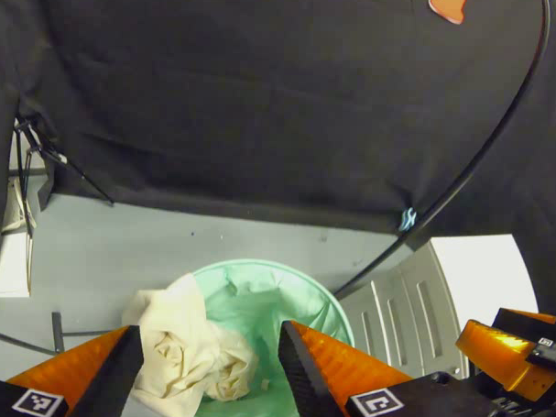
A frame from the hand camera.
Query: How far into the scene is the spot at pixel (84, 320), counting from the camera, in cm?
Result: 69.8 centimetres
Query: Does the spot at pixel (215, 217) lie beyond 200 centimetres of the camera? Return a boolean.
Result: False
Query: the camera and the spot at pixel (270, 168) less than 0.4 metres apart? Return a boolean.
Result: False
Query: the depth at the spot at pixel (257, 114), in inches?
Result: 30.0 inches
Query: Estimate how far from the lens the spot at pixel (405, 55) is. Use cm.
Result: 59.7 centimetres
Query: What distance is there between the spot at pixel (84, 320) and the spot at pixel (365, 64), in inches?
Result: 45.1 inches
